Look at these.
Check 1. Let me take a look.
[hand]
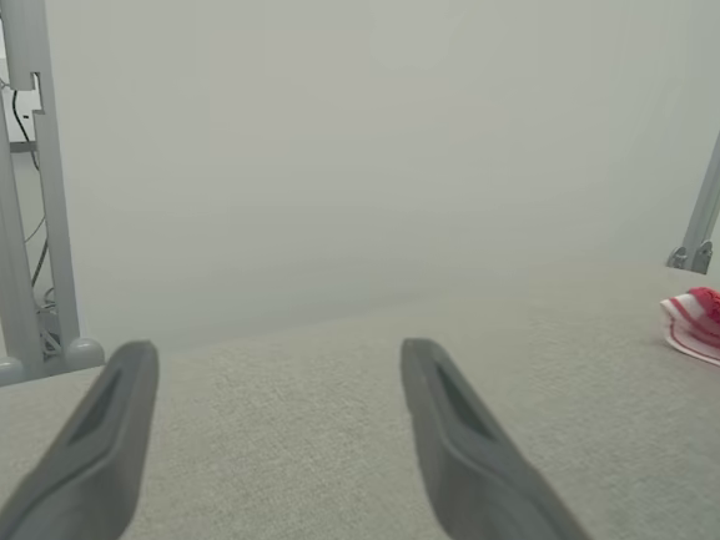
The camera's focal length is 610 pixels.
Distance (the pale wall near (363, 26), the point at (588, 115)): 0.357m.
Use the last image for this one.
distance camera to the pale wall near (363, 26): 0.635m.
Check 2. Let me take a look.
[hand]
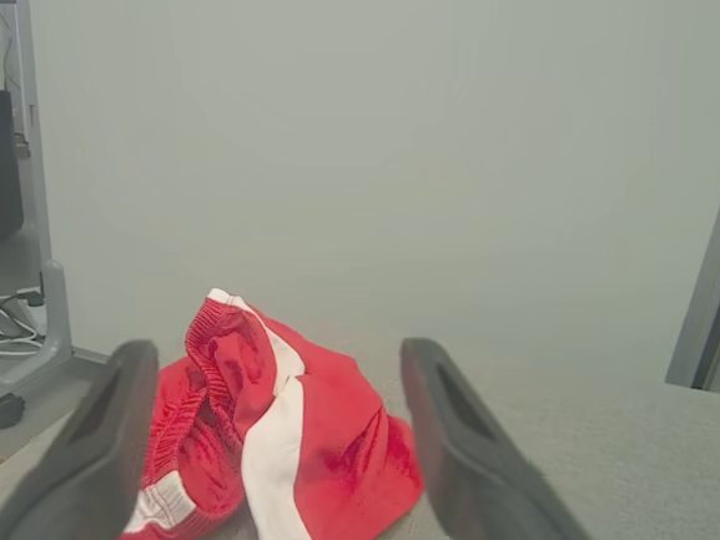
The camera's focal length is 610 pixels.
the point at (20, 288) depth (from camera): 1.544m.
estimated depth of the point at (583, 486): 0.350m.
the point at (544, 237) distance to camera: 0.780m.
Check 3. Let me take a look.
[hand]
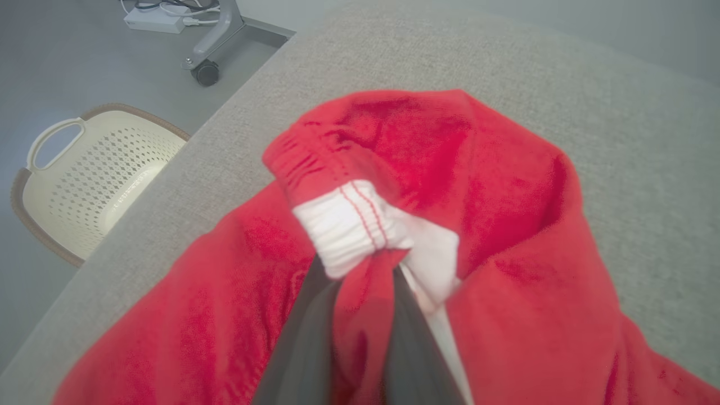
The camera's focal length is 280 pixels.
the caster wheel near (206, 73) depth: 0.697m.
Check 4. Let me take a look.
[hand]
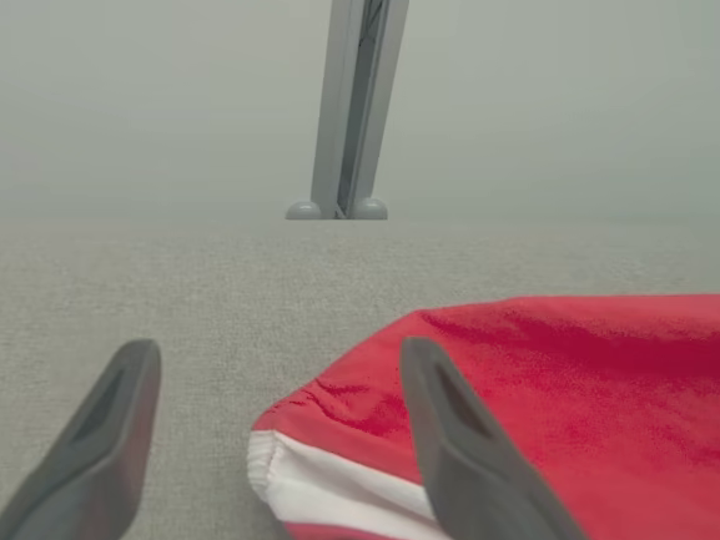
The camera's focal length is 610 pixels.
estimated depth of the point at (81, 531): 0.067m.
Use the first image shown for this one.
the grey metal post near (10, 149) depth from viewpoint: 0.503m.
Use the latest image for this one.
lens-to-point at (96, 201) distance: 0.626m.
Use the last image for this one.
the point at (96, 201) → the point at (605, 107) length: 0.547m.
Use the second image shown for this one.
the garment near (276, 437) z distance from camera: 0.316m.
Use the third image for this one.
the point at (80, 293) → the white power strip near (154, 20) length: 1.056m.
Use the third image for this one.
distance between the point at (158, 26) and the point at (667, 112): 1.173m.
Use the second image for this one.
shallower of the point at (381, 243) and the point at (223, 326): The point at (223, 326).
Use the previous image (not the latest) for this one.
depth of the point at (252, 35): 0.757m.
